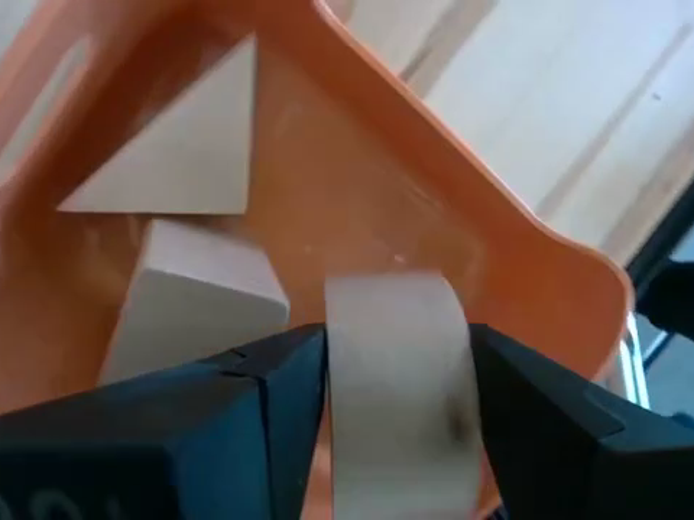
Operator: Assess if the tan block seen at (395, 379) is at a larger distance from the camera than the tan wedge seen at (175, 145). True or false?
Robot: false
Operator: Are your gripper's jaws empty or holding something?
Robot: Holding a pale block
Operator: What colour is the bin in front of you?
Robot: Orange
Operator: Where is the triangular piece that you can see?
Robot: The triangular piece is in the bin, next to another block.
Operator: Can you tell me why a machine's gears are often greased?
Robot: Grease reduces friction and wear between the gear teeth.
